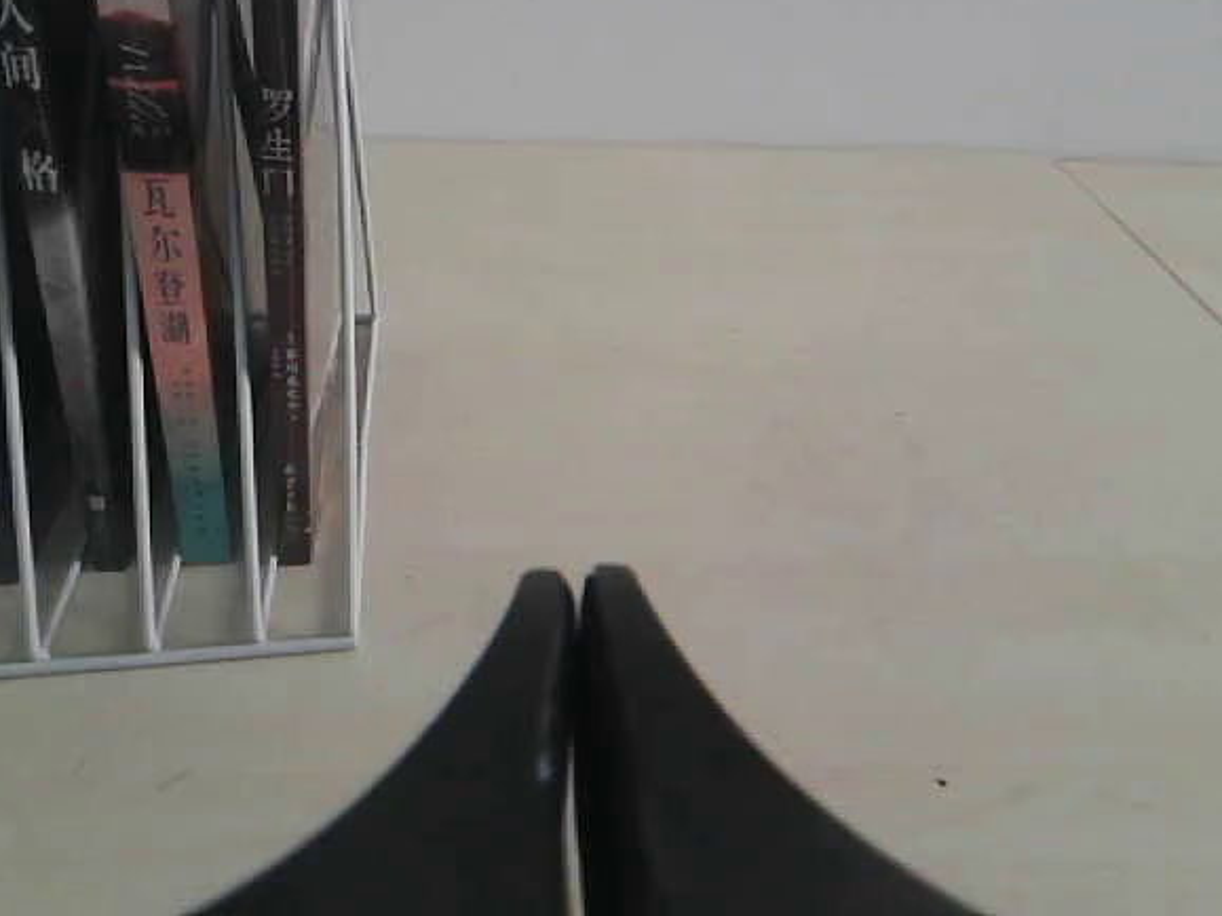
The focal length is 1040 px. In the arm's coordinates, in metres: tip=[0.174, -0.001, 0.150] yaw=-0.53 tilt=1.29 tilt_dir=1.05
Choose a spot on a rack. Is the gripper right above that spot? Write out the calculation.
Rack: pixel (68, 619)
Spot straight below the gripper: below the image
Gap right in the image: about -0.165 m
Gap up in the image: about 0.149 m
Image right, in the arm's axes = (cos(yaw), sin(yaw)) = (cos(-0.53), sin(-0.53)) = (0.863, -0.506)
Image up, in the arm's axes = (-sin(yaw), cos(yaw)) = (0.506, 0.863)
Move = gap right * image right + gap up * image up = -0.165 * (0.863, -0.506) + 0.149 * (0.506, 0.863) = (-0.067, 0.212) m
Target = tip + move = (0.174, -0.001) + (-0.067, 0.212) = (0.107, 0.211) m
Distance to move = sqrt((-0.067)^2 + 0.212^2) = 0.222 m
Lined up (within 0.02 m)? 0.222 >= 0.02, so no
